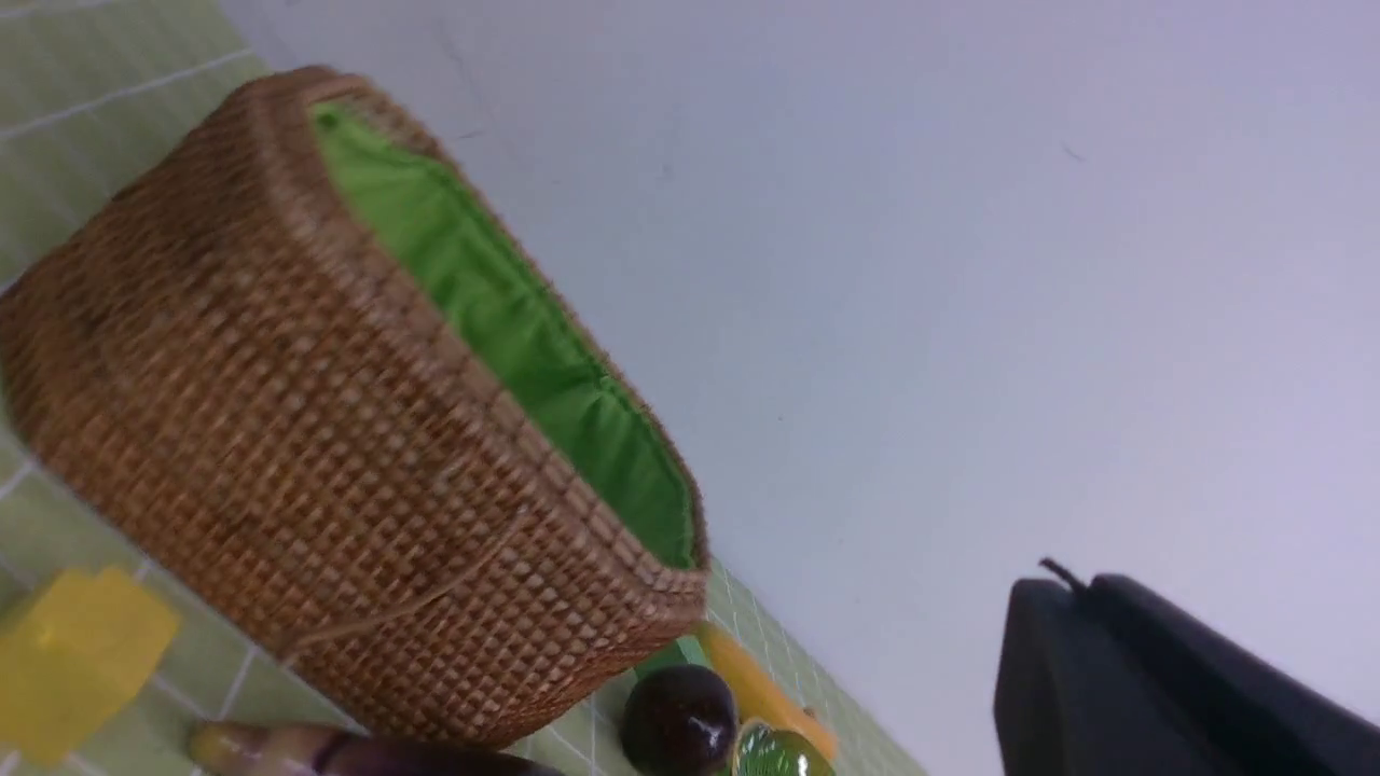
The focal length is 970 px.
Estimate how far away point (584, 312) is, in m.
0.781
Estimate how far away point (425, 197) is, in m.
0.436
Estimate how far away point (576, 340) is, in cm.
47.9
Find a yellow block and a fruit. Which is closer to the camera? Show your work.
Yellow block: at (88, 634), depth ≈ 25.0 cm
Fruit: at (677, 731), depth ≈ 52.3 cm
Compare the depths: 25.0 < 52.3
Answer: yellow block
